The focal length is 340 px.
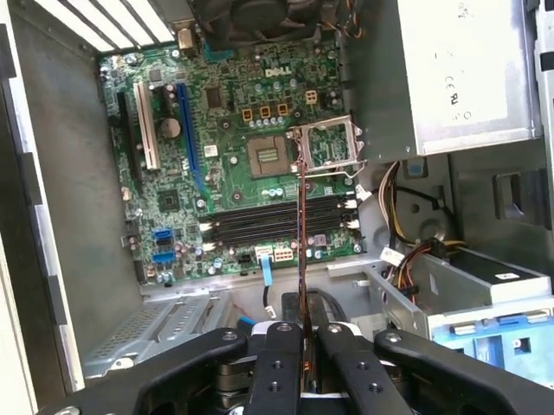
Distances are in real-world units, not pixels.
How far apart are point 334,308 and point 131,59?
339 millimetres

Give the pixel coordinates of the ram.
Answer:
(303, 243)

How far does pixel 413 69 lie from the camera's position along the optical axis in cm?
21.4

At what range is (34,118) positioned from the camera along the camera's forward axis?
24.6 centimetres

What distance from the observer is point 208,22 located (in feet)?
0.823

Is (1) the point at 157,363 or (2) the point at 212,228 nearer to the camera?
(1) the point at 157,363

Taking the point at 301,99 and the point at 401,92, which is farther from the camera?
the point at 301,99

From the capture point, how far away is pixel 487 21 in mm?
212

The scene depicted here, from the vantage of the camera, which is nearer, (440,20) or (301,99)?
(440,20)

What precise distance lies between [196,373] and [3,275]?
176mm

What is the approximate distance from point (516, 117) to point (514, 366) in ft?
0.528

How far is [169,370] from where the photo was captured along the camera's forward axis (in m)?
0.090

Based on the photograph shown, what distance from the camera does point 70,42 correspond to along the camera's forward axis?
30.5 cm

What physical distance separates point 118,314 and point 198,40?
0.279 meters

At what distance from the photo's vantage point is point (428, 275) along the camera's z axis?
1.050 ft

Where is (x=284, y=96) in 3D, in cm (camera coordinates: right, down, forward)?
(0.7, -11.9, 35.2)

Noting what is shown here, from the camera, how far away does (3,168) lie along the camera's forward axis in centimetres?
20.0

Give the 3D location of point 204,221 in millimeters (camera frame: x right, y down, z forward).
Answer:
(-73, 10, 344)
